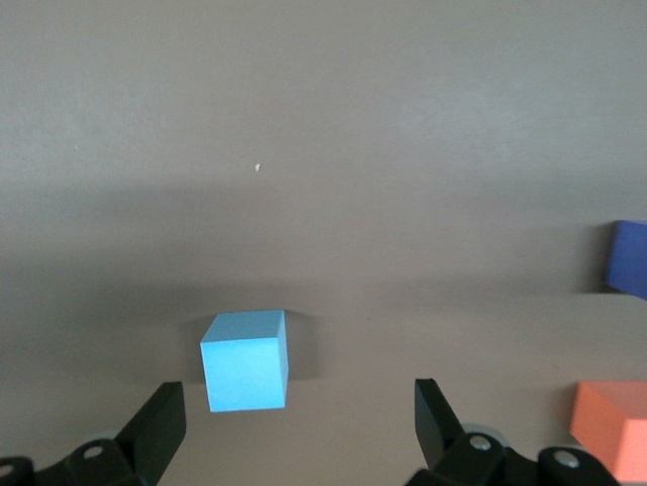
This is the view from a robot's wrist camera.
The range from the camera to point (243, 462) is 39.3 cm.
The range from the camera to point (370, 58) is 31.0 cm.
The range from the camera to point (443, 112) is 32.1 cm.
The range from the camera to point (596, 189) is 33.7 cm.
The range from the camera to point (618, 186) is 33.6 cm.
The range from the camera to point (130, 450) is 11.2 cm.
